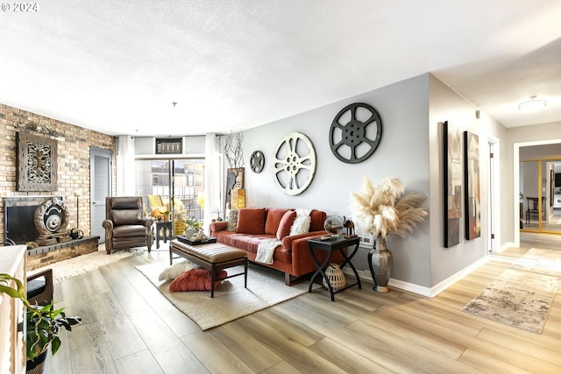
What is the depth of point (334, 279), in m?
3.30
